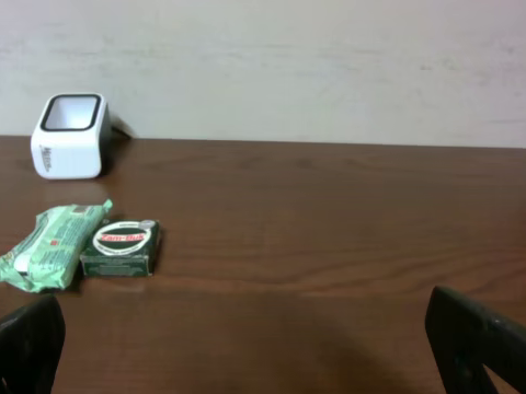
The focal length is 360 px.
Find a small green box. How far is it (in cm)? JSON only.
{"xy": [118, 255], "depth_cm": 32.2}
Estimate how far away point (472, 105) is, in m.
0.575
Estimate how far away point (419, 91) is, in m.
0.565
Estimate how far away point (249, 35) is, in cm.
52.8
